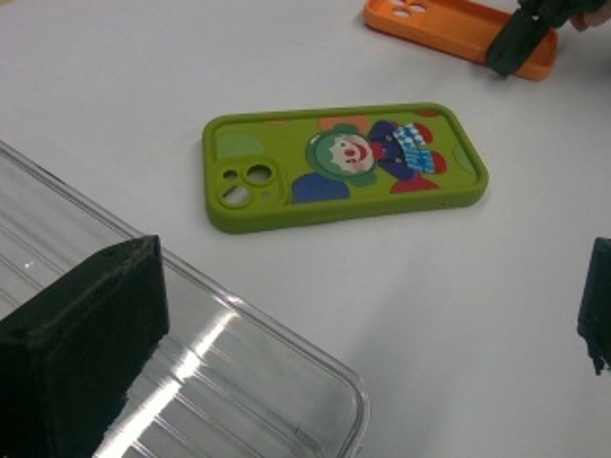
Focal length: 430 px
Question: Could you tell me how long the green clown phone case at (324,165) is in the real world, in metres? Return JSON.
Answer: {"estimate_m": 0.149}

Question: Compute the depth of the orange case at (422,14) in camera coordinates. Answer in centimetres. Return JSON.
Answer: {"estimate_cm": 35.9}

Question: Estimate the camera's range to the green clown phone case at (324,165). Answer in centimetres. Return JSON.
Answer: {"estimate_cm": 22.6}

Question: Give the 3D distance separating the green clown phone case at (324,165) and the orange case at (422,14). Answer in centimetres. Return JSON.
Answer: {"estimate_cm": 21.4}

